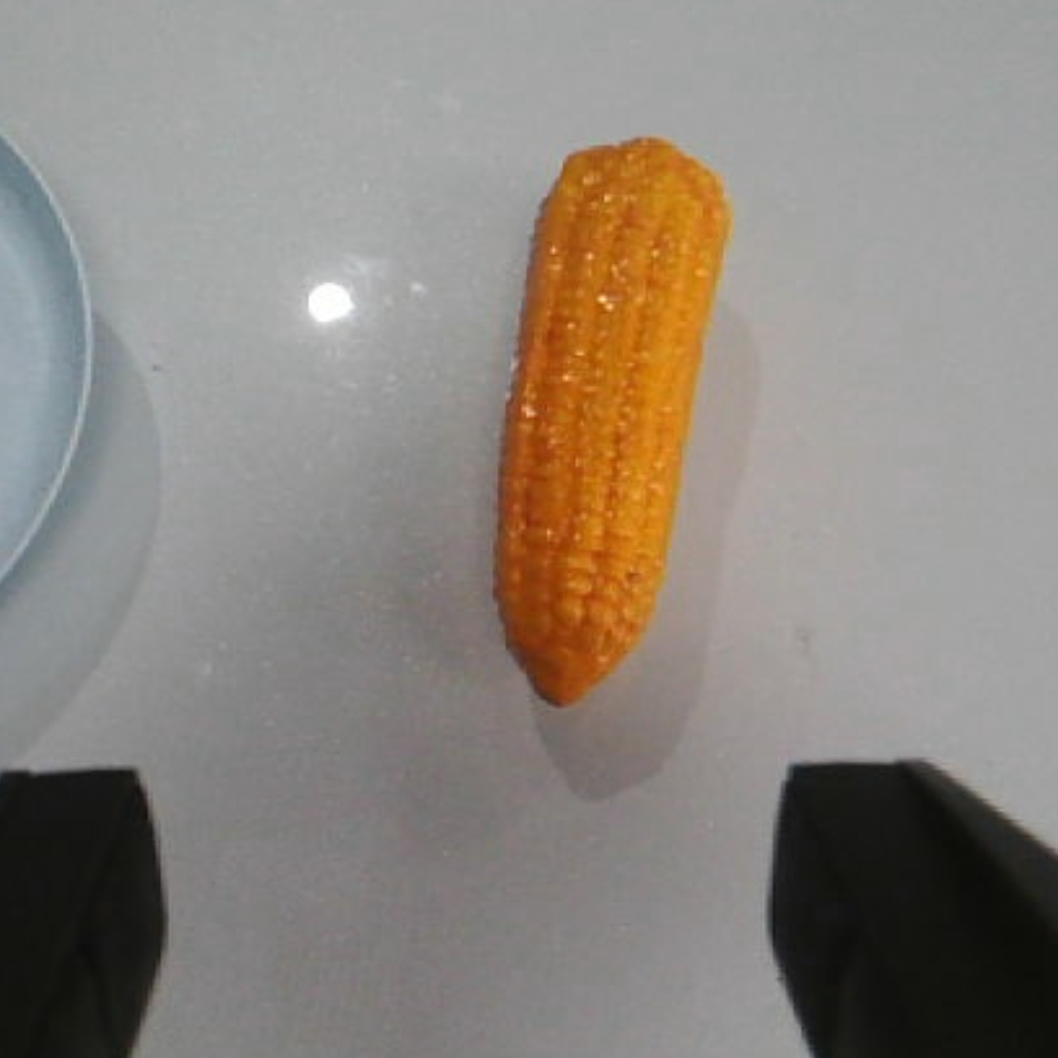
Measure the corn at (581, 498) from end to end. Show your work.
Physical size ≈ 13.4 cm
Edges: (544, 696), (649, 138)
Size in pixels = √((649 − 544)² + (696 − 138)²) = 568 px
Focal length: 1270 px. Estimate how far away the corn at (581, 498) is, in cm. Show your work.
Distance = focal length × physical size / size in pixels = 1270 × 13.4 / 568 = 30.0 cm
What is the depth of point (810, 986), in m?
0.10
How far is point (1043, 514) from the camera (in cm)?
30.5
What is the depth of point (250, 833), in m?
0.30
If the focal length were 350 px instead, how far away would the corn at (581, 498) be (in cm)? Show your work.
Distance = focal length × physical size / size in pixels = 350 × 13.4 / 568 = 8.3 cm
